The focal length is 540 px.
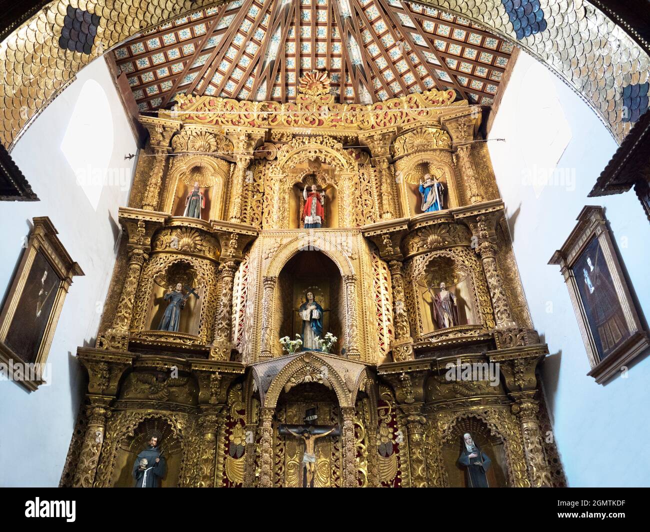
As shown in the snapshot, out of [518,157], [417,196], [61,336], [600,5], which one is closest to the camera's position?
[600,5]

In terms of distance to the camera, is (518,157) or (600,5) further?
(518,157)

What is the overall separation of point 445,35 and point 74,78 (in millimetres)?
10024

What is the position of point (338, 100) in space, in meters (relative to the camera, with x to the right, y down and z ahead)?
(0.40, -5.01, 16.31)

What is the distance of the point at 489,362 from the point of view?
1104 cm

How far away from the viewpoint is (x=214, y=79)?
1565 centimetres

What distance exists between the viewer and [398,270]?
1336 centimetres

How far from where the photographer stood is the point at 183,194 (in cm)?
1498

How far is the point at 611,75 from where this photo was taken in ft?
22.8

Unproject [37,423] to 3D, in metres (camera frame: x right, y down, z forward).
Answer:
(-4.79, 2.62, 8.95)

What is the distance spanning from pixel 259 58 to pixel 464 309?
9.12 m

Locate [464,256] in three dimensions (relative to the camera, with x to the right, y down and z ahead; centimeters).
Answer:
(337, -24, 1301)

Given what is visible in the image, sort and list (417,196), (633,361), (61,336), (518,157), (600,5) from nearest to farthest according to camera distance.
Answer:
(600,5) → (633,361) → (61,336) → (518,157) → (417,196)

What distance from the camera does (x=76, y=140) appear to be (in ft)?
37.4

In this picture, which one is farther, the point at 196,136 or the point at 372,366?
the point at 196,136

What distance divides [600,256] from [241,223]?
832 centimetres

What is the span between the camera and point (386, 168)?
15.0 meters

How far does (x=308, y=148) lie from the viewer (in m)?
15.4

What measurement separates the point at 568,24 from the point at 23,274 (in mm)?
9034

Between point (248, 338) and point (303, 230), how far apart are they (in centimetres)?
319

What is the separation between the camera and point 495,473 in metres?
10.7

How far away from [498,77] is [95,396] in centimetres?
1253

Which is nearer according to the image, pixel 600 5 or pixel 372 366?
pixel 600 5
